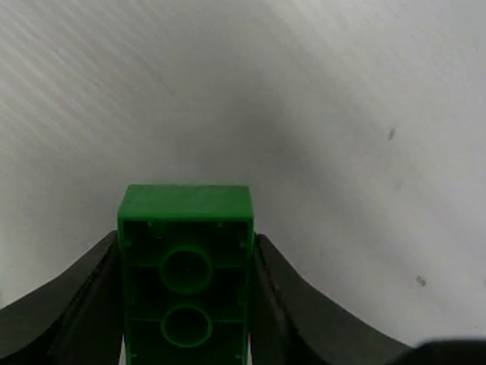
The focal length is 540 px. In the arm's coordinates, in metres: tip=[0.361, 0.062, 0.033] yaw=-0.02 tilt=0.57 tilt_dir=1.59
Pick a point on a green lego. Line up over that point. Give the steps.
Green lego: at (185, 236)
Where the gripper would land: (188, 245)
Gap right in the picture ≈ 0.001 m
Gap up in the picture ≈ 0.010 m
Picture right, in the arm's axes = (cos(yaw), sin(yaw)) = (cos(-0.02), sin(-0.02)) = (1.000, -0.020)
Picture up, in the arm's axes = (-sin(yaw), cos(yaw)) = (0.020, 1.000)
Move = gap right × picture right + gap up × picture up = 0.001 × (1.000, -0.020) + 0.010 × (0.020, 1.000) = (0.001, 0.010) m
New position = tip + move = (0.361, 0.062) + (0.001, 0.010) = (0.362, 0.072) m
Distance to move = √(0.001² + 0.010²) = 0.010 m
Lined up to begin with (within 0.02 m)? 0.010 < 0.02, so yes
